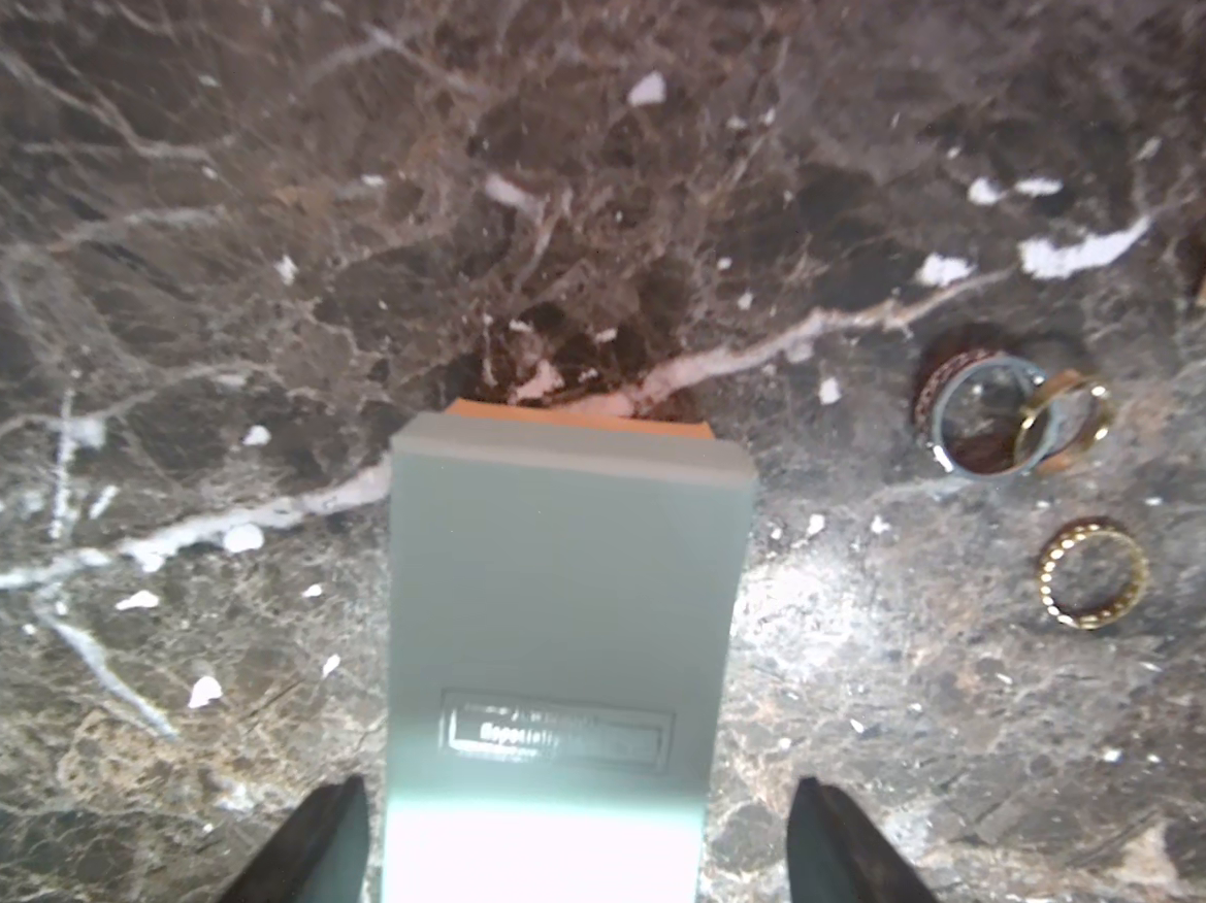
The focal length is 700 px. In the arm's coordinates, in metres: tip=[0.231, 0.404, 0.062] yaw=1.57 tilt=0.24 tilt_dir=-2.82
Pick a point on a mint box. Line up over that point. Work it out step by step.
Mint box: pixel (566, 622)
Spot straight below the gripper: (582, 766)
Gap right in the picture ≈ -0.002 m
Gap up in the picture ≈ 0.022 m
Picture right, in the arm's axes = (cos(yaw), sin(yaw)) = (cos(1.57), sin(1.57)) = (0.001, 1.000)
Picture up, in the arm's axes = (-sin(yaw), cos(yaw)) = (-1.000, 0.001)
Move = gap right × picture right + gap up × picture up = -0.002 × (0.001, 1.000) + 0.022 × (-1.000, 0.001) = (-0.022, -0.002) m
New position = tip + move = (0.231, 0.404) + (-0.022, -0.002) = (0.209, 0.402) m
Distance to move = √((-0.022)² + (-0.002)²) = 0.022 m
Already lined up (within 0.02 m)? 0.022 ≥ 0.02, so no
